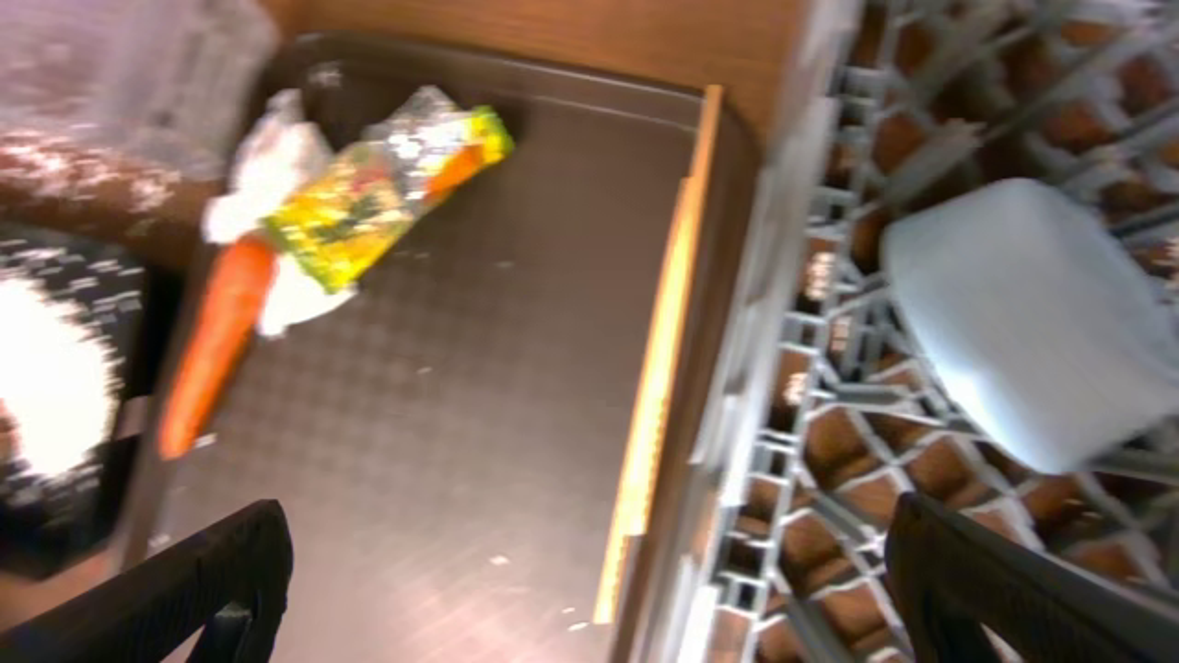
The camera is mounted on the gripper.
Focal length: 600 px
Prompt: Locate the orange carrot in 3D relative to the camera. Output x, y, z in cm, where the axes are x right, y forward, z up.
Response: (-19.3, 33.0, 2.2)

